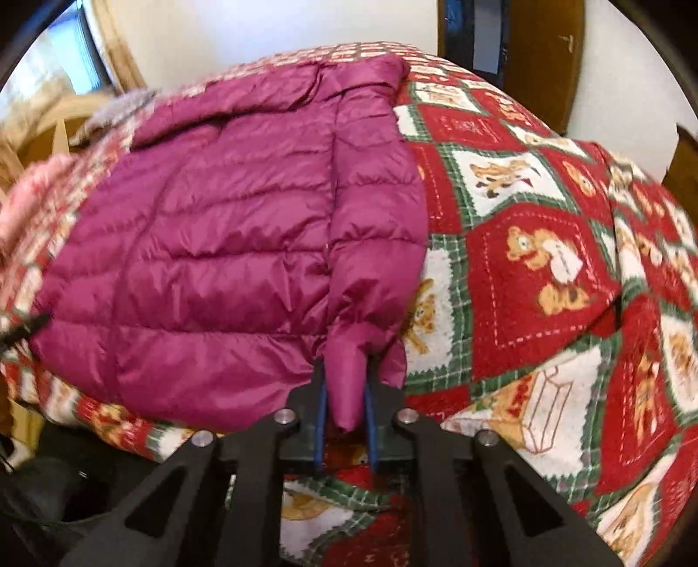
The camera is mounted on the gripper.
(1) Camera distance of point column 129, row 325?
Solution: 12.6 centimetres
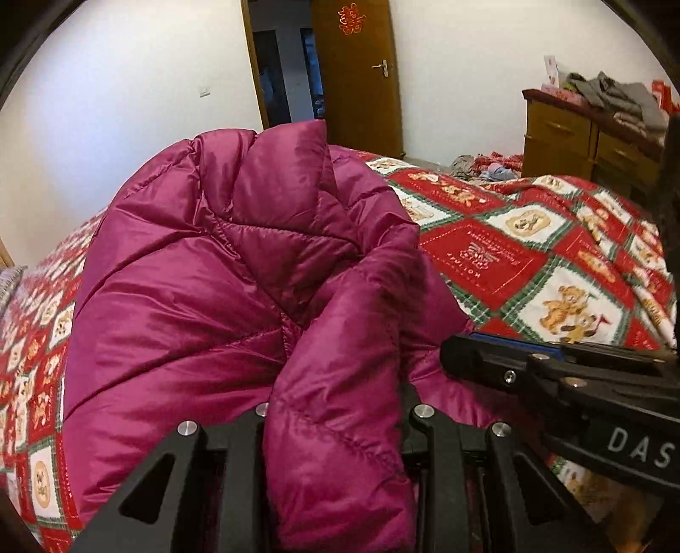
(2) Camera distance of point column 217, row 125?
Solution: 150.9 centimetres
